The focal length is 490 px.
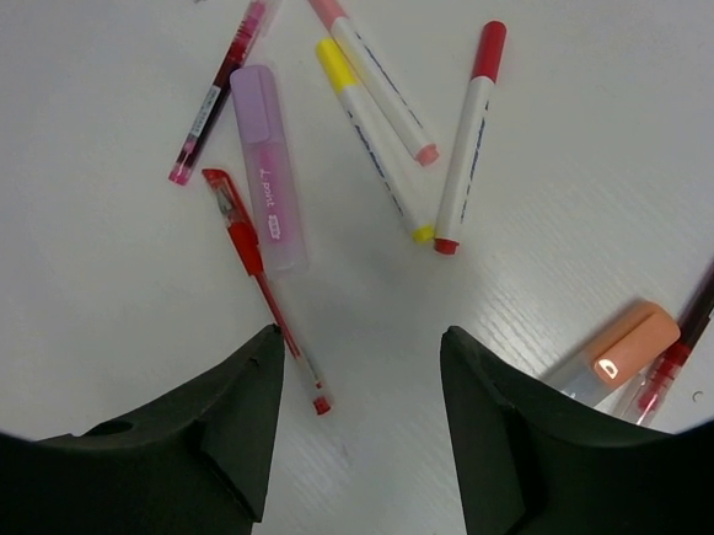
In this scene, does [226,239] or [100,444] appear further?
[226,239]

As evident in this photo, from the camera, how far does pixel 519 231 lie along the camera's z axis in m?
0.25

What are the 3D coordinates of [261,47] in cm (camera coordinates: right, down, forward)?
(-5.4, -12.5, 27.5)

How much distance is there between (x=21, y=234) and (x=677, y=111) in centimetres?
37.6

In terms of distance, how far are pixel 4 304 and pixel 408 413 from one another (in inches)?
9.96

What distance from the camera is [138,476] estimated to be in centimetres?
5.5

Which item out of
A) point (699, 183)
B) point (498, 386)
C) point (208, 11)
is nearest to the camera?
point (498, 386)

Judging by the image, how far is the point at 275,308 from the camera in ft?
0.87

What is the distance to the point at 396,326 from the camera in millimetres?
257

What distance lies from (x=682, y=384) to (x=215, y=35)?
12.35 inches

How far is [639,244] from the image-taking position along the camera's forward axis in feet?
0.78

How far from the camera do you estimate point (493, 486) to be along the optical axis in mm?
90

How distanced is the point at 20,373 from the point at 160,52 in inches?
8.28

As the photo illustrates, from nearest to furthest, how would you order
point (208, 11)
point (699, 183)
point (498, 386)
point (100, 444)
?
point (100, 444)
point (498, 386)
point (699, 183)
point (208, 11)

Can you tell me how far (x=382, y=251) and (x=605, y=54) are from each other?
153 mm

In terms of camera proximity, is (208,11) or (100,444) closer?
(100,444)

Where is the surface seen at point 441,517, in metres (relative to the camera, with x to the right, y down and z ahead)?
(0.044, 0.131, 0.251)

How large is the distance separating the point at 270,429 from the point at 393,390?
13.9 centimetres

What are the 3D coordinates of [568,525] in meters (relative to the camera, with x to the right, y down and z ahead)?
(0.027, 0.033, 0.061)

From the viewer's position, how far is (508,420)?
0.08 metres

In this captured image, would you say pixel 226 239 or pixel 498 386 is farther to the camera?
pixel 226 239

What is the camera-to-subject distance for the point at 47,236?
295 mm

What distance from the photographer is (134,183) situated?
286mm
